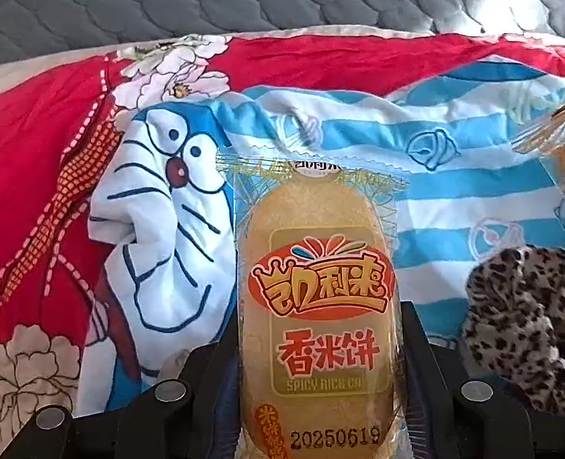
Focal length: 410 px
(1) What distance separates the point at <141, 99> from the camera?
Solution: about 12.2 inches
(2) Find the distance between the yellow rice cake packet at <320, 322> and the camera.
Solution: about 3.6 inches
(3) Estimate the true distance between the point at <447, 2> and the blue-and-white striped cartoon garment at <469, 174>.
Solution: about 11.6 inches
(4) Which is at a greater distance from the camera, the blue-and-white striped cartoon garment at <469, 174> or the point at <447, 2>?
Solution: the point at <447, 2>
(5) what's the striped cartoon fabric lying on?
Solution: the red floral fabric
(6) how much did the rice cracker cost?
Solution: can't tell the price from the photo.
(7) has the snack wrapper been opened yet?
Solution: no, it still looks sealed.
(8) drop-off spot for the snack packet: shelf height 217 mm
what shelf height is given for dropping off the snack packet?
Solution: 217 mm
